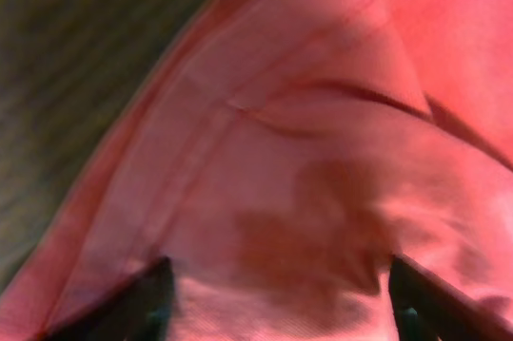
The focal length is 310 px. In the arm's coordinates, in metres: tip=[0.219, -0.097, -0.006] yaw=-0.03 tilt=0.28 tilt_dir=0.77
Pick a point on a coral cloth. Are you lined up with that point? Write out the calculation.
Coral cloth: pixel (345, 131)
Where the gripper would land: (271, 265)
Gap right in the image ≈ 0.023 m
Gap up in the image ≈ 0.046 m
Image right, in the arm's axes = (cos(yaw), sin(yaw)) = (cos(-0.03), sin(-0.03)) = (1.000, -0.030)
Image up, in the arm's axes = (-sin(yaw), cos(yaw)) = (0.030, 1.000)
Move = gap right * image right + gap up * image up = 0.023 * (1.000, -0.030) + 0.046 * (0.030, 1.000) = (0.024, 0.045) m
New position = tip + move = (0.219, -0.097) + (0.024, 0.045) = (0.243, -0.052) m
Length of the move = sqrt(0.024^2 + 0.045^2) = 0.051 m
Lined up (within 0.02 m)? 0.051 >= 0.02, so no
